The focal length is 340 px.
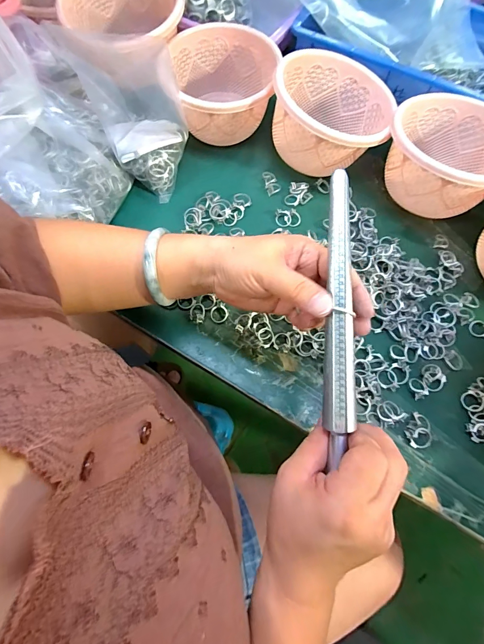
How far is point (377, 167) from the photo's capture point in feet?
1.489

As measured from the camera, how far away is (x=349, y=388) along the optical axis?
242 mm

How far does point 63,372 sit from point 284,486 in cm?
16.4

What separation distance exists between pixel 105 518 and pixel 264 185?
391mm

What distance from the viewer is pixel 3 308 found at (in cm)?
21.2

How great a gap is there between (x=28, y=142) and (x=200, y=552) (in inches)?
16.00

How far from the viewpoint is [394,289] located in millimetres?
380

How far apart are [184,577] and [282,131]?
0.418 metres

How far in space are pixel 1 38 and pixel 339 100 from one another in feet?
1.266

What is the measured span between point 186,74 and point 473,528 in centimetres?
60.2

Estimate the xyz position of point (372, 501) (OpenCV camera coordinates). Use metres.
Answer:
(0.078, 0.106, 0.217)

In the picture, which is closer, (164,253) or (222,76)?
(164,253)

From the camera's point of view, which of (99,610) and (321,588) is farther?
(321,588)

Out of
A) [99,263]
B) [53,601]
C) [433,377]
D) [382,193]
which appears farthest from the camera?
[382,193]

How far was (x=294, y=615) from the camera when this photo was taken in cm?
23.6

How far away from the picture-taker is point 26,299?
0.747 feet

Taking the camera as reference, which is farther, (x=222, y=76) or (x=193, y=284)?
(x=222, y=76)

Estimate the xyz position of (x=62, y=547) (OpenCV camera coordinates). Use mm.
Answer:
(-75, 92, 147)

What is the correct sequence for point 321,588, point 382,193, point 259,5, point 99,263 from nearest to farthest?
point 321,588 < point 99,263 < point 382,193 < point 259,5

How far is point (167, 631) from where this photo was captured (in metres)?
0.165

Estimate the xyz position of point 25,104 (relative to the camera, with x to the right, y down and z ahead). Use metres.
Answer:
(-0.227, -0.230, 0.329)

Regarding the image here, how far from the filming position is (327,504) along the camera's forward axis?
0.703 ft

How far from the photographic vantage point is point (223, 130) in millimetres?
408
